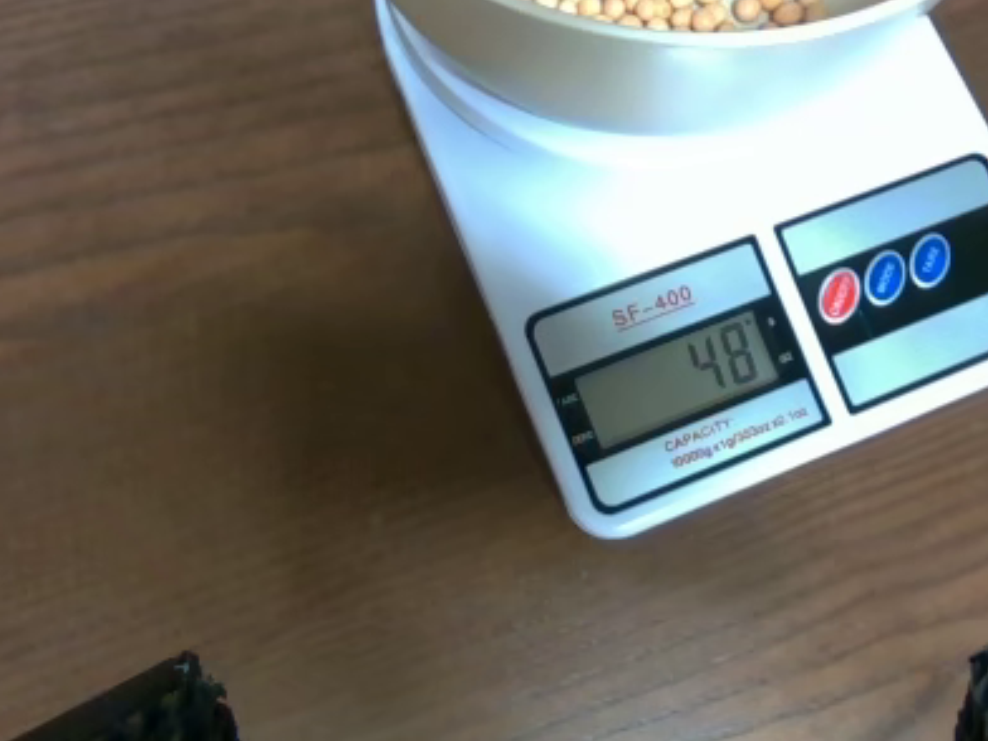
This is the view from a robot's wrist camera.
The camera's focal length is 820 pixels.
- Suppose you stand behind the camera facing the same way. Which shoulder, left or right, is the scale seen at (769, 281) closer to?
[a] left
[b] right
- b
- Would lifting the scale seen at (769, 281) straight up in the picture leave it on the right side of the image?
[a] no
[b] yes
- b
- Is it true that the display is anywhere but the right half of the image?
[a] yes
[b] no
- b
